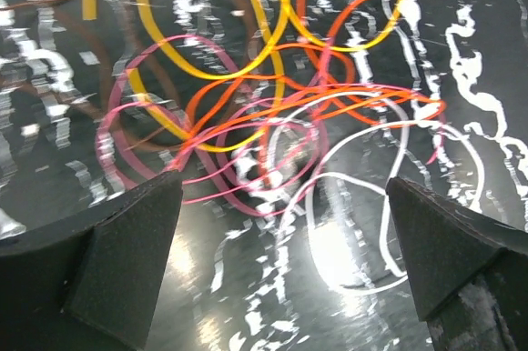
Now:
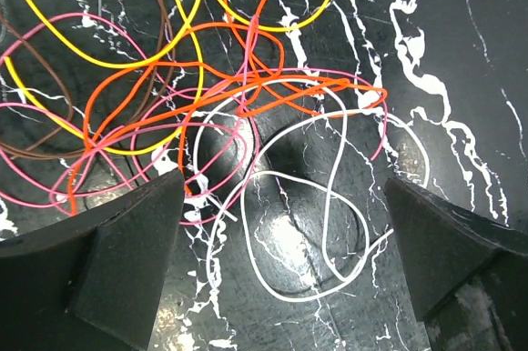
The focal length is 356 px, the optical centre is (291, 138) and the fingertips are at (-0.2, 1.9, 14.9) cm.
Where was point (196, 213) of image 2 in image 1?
[269, 205]
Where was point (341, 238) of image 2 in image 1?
[396, 240]
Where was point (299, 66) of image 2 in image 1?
[364, 82]
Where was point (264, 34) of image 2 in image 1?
[333, 53]
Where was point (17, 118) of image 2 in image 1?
[134, 117]
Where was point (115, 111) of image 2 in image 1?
[208, 114]
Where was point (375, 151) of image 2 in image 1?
[428, 161]
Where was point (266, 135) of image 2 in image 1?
[332, 141]
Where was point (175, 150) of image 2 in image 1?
[254, 150]
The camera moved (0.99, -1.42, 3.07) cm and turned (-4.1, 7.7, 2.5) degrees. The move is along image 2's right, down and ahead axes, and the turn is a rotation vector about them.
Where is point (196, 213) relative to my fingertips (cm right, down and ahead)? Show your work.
In image 1: (269, 205)
Lens distortion: small
With the camera's turn undone = (269, 205) rotated by (4.1, -7.7, -2.5) degrees = (223, 182)
Disparity in y = 182 - 213 = -31 px
Pixels from centre = 182 - 138 = 44 px
Depth = (focal length * move down - pixels from centre * move ahead) / disparity = (356 * (-1.42) - 44 * 3.07) / (-31) = (-505.52 - 135.08) / (-31) = -640.6 / (-31) = 20.7 cm
Right of the camera = (x - centre x) * depth / focal length = (196 - 291) * 20.7 / 356 = -5.5 cm
Down from the camera = (y - centre y) * depth / focal length = (213 - 138) * 20.7 / 356 = 4.4 cm
From the fingertips = (right, down, depth) - fingertips = (-5.5, 4.4, 20.7) - (-0.2, 1.9, 14.9) = (-5.3, 2.5, 5.8) cm
Is that point where the fingertips would close? no
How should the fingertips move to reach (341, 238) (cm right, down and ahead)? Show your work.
In image 1: (396, 240)
Lens distortion: small
With the camera's turn undone = (396, 240) rotated by (4.1, -7.7, -2.5) degrees = (348, 207)
Disparity in y = 207 - 238 = -31 px
Pixels from centre = 207 - 138 = 69 px
Depth = (focal length * move down - pixels from centre * move ahead) / disparity = (356 * (-1.42) - 69 * 3.07) / (-31) = (-505.52 - 211.83) / (-31) = -717.35 / (-31) = 23.1 cm
Right of the camera = (x - centre x) * depth / focal length = (341 - 291) * 23.1 / 356 = 3.2 cm
Down from the camera = (y - centre y) * depth / focal length = (238 - 138) * 23.1 / 356 = 6.5 cm
From the fingertips = (right, down, depth) - fingertips = (3.2, 6.5, 23.1) - (-0.2, 1.9, 14.9) = (3.4, 4.6, 8.2) cm
Is that point where the fingertips would close? no
